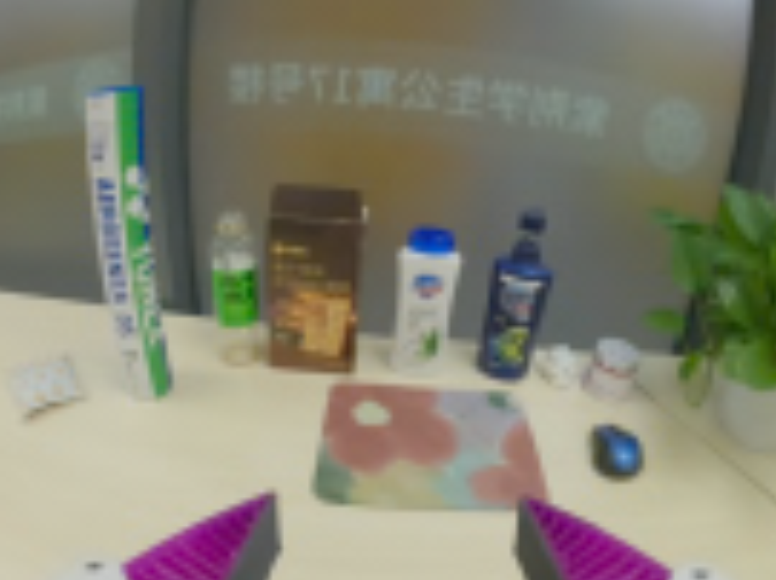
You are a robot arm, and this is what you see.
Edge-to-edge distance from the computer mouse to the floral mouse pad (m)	0.069
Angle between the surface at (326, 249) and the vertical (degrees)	1
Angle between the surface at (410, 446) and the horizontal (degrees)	0
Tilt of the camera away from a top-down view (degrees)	63
